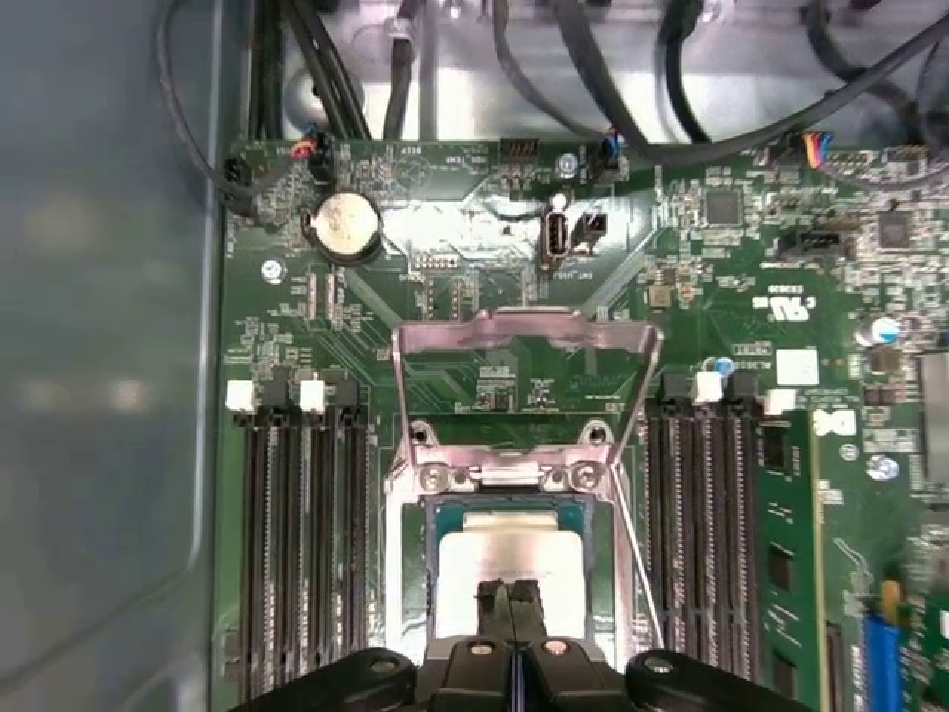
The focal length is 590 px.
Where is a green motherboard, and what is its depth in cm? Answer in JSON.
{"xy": [786, 288], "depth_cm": 19.2}
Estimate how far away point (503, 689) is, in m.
0.093
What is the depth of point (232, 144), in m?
0.193
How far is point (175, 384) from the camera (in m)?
0.162
